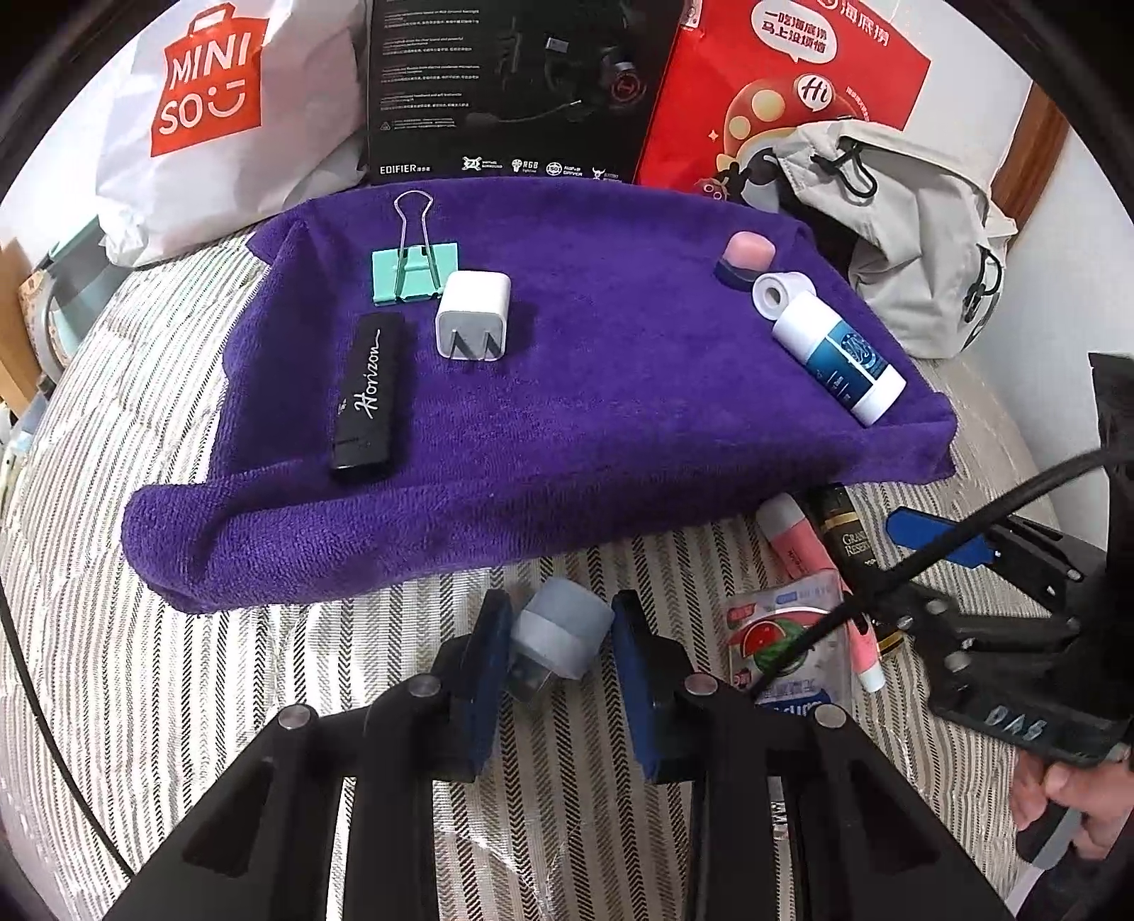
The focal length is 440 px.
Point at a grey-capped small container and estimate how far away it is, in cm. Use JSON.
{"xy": [561, 637], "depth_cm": 10.5}
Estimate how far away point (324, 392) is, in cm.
14.8
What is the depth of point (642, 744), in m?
0.073
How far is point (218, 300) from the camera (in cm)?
18.1
